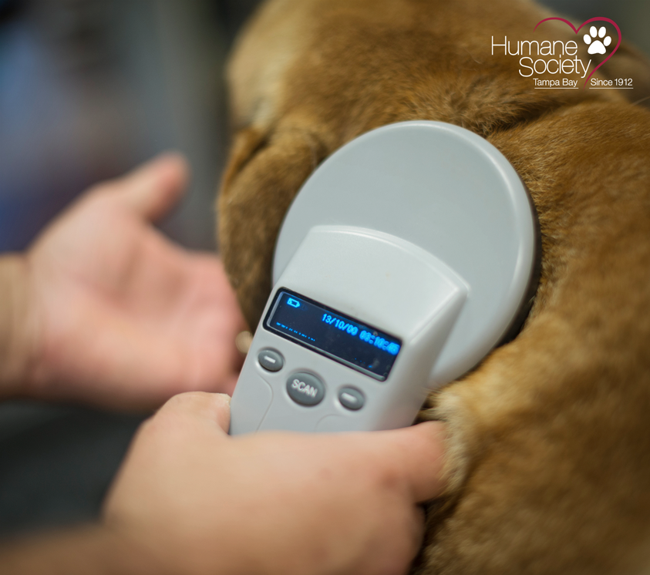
Input: Can you tell how far the handheld scanner at (389, 281) is from the camera?
Output: 12.3 in
Input: Which sits further from the lens, the surface at (631, 64) or the surface at (465, 276)?
Output: the surface at (631, 64)
Input: What's the distance from my viewpoint to the blue lcd screen at (333, 334)?
Output: 12.4 in
Input: Depth reading at the surface at (173, 490)?
Output: 10.9 in
